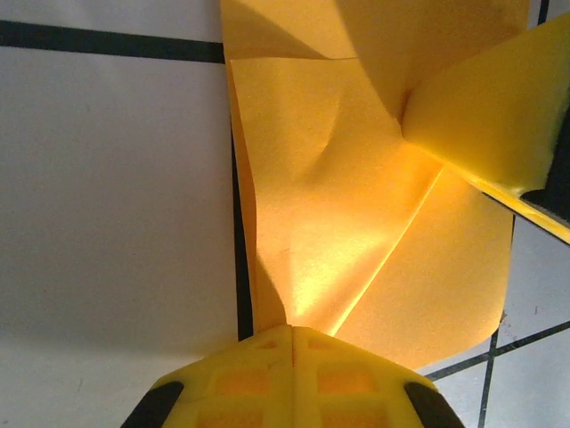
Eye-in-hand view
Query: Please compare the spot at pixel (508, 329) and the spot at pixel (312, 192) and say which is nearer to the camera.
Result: The spot at pixel (312, 192), by the look of it.
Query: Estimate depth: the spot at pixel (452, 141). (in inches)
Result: Close to 3.1 inches.
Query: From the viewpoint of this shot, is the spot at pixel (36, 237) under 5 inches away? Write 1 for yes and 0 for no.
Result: 1
